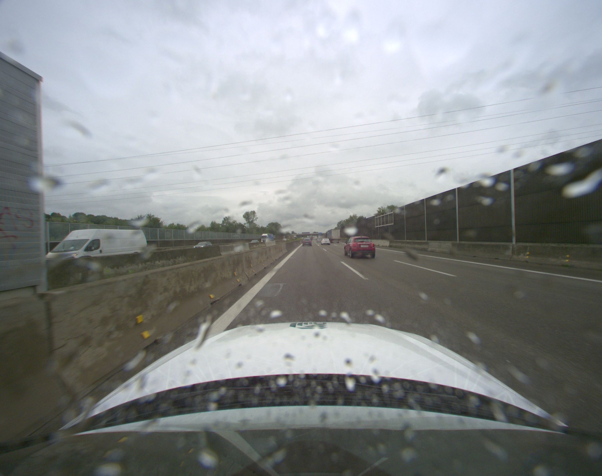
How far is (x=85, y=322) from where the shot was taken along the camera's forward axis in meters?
2.40

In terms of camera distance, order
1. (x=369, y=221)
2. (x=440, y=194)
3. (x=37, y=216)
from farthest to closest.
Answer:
(x=369, y=221) → (x=440, y=194) → (x=37, y=216)

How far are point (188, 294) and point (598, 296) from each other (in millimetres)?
9464

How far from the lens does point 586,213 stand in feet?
39.0

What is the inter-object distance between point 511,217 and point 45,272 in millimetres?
23422

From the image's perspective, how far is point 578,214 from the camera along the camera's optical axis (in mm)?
12253

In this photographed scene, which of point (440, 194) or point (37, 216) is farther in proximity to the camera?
point (440, 194)

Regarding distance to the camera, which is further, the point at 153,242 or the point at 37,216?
the point at 153,242

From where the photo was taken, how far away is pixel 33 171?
4.24 meters

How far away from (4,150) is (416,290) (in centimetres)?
902

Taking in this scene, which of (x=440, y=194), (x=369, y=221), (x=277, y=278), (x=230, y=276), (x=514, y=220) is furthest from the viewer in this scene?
(x=369, y=221)

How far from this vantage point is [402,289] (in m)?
6.38

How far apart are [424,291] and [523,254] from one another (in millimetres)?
12475

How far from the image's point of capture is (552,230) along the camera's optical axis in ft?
44.6

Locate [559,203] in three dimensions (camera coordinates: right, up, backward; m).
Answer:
(14.88, 1.92, -13.19)

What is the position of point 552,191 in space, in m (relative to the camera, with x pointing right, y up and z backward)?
(14.87, 2.67, -13.56)

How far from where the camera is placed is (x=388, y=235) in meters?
41.6

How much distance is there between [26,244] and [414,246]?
30.0 m

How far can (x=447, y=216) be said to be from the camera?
23787mm

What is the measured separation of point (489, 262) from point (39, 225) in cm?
1740

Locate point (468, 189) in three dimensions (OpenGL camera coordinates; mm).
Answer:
(14916, 4226, -20634)

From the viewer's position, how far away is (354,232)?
7302 cm
